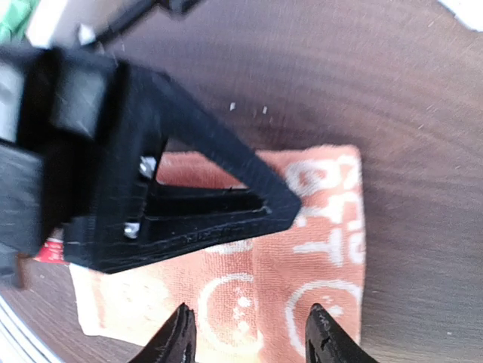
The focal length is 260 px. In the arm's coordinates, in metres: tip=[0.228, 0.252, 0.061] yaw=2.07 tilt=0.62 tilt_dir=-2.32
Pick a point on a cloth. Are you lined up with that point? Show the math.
Cloth: at (252, 290)
Going straight down, the gripper lands at: (262, 296)
Error right in the picture ~ -0.006 m
Error up in the picture ~ 0.002 m
Picture right, in the arm's axes = (cos(yaw), sin(yaw)) = (cos(2.07), sin(2.07)) = (-0.479, 0.878)
Picture up, in the arm's axes = (-sin(yaw), cos(yaw)) = (-0.878, -0.479)
Move = error right * picture right + error up * picture up = -0.006 * (-0.479, 0.878) + 0.002 * (-0.878, -0.479) = (0.001, -0.006) m
Target = tip + move = (0.228, 0.252) + (0.001, -0.006) = (0.229, 0.246) m
Length of the move = sqrt(0.001**2 + (-0.006)**2) = 0.006 m
Lined up (within 0.02 m)? 0.006 < 0.02, so yes
